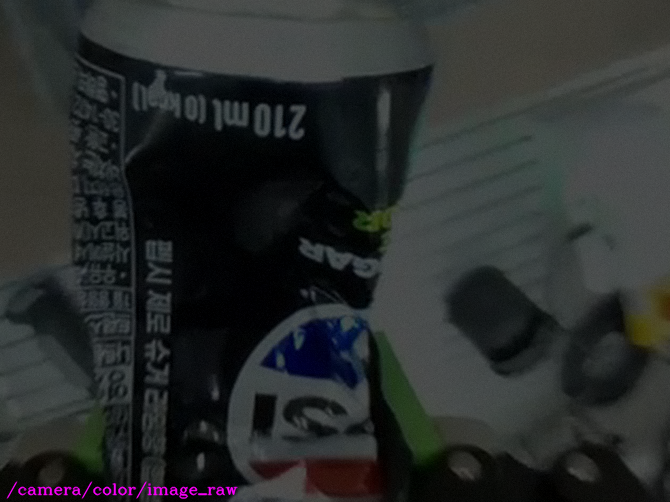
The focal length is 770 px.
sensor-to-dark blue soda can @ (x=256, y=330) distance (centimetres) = 11.1
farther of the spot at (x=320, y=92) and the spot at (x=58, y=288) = spot at (x=58, y=288)
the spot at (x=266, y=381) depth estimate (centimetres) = 11.4
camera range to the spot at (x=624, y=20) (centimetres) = 57.9
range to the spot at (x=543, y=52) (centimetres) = 56.5
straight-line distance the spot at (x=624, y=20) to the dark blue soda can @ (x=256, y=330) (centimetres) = 56.4
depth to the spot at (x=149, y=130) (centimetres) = 10.2
